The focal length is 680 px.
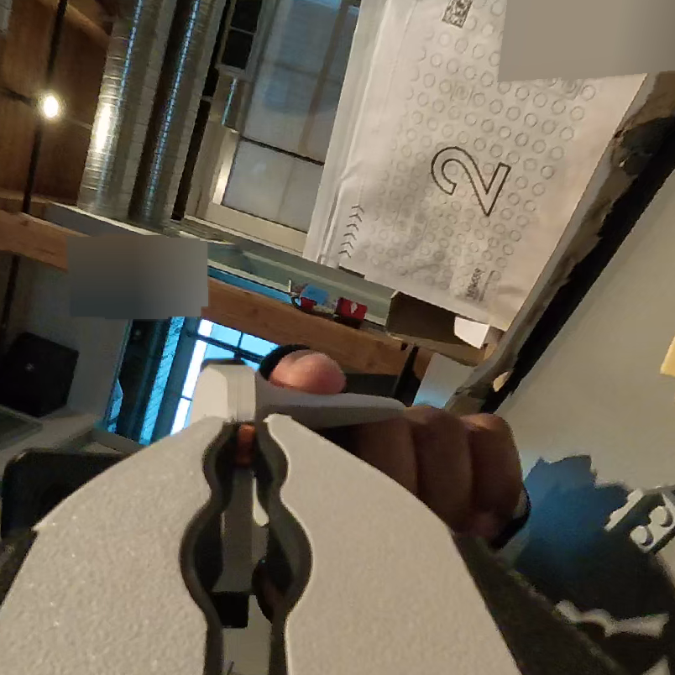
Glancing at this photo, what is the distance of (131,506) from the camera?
0.093 metres

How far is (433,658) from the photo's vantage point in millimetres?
73

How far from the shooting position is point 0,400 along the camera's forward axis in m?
4.363

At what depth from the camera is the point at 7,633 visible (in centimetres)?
6.9

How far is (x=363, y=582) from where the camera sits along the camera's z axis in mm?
83

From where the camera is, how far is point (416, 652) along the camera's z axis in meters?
0.074

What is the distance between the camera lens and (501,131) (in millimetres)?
371

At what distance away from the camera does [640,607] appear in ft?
0.588
